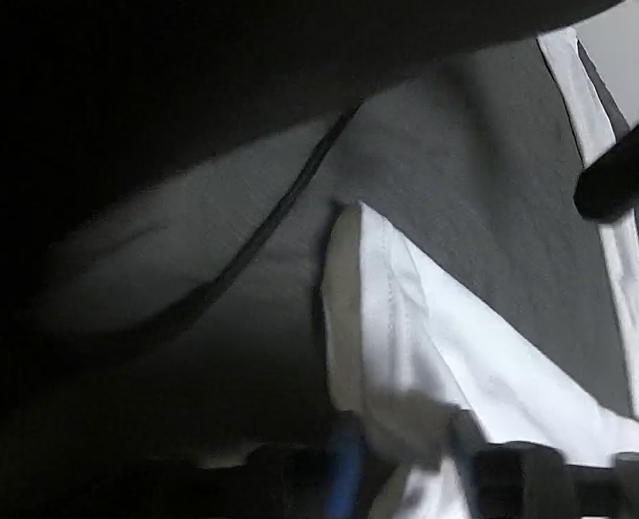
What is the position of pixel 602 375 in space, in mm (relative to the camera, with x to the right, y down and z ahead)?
(185, 75, 298)

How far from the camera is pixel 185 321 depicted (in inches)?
5.14

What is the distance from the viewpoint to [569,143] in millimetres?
392

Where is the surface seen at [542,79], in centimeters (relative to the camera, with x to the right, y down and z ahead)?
(18.7, -16.2, 40.2)

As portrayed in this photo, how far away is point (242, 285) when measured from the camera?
0.145m

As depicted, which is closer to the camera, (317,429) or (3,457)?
(3,457)

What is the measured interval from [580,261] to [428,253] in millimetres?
181

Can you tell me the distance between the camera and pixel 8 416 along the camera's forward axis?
94mm

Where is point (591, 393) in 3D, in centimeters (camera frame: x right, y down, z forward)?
(16.6, 8.2, 27.9)

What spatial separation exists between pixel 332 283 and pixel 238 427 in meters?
0.054

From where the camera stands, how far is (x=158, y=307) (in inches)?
4.99

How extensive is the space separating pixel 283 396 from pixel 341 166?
8.6cm

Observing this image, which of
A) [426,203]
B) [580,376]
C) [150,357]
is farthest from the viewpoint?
[580,376]

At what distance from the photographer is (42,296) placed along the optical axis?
108mm

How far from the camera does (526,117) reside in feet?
1.102

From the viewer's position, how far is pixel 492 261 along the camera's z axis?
0.236 meters

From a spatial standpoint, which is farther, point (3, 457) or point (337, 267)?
point (337, 267)

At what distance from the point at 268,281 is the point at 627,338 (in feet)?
1.087

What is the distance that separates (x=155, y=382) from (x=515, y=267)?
19.5cm

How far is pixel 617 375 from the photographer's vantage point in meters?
0.319

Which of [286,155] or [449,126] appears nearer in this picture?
[286,155]

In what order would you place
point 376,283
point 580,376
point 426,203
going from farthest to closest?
point 580,376 → point 426,203 → point 376,283
